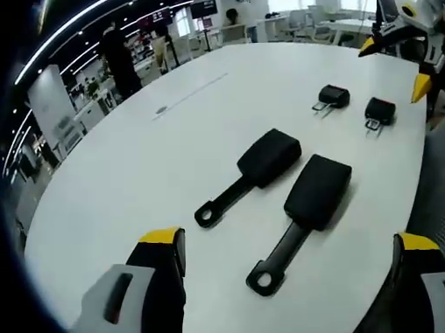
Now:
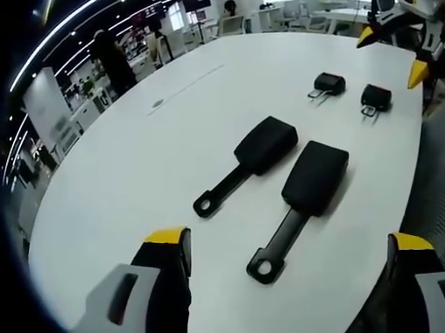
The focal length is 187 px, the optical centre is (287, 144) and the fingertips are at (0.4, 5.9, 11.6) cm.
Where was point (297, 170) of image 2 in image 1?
[300, 184]
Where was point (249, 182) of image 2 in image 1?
[251, 194]
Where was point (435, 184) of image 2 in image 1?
[437, 198]
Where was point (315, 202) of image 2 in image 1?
[317, 216]
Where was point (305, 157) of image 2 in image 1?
[308, 171]
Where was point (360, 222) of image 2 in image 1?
[361, 236]
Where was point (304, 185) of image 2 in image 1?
[307, 199]
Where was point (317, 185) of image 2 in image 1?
[320, 199]
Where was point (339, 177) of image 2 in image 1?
[342, 192]
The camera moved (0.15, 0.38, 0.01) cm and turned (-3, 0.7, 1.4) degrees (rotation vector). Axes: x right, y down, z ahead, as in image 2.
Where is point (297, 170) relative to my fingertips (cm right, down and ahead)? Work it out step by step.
Match in image 1: (300, 184)
Lens distortion: small
Corrected for the turn = (300, 184) rotated by (3, -0.7, -1.4) degrees = (298, 174)
Disparity in y = 174 - 170 = 4 px, too small to triangulate
Estimated depth ≈ 19.4 cm
Right of the camera = (x - centre x) * depth / focal length = (297 - 287) * 19.4 / 187 = 1.0 cm
Down from the camera = (y - centre y) * depth / focal length = (170 - 144) * 19.4 / 187 = 2.7 cm
Offset = (right, down, depth) - fingertips = (1.0, 2.7, 19.4) - (0.4, 5.9, 11.6) = (0.6, -3.2, 7.8) cm
Between the fingers? no
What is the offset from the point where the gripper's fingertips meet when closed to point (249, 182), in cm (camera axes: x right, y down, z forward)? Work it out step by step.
Match in image 1: (251, 194)
Lens distortion: small
Corrected for the turn = (251, 194) rotated by (3, -0.7, -1.4) degrees = (250, 185)
Disparity in y = 185 - 182 = 3 px, too small to triangulate
Estimated depth ≈ 22.7 cm
Right of the camera = (x - centre x) * depth / focal length = (249 - 287) * 22.7 / 187 = -4.6 cm
Down from the camera = (y - centre y) * depth / focal length = (182 - 144) * 22.7 / 187 = 4.6 cm
Offset = (right, down, depth) - fingertips = (-4.6, 4.6, 22.7) - (0.4, 5.9, 11.6) = (-5.0, -1.3, 11.1) cm
Between the fingers? no
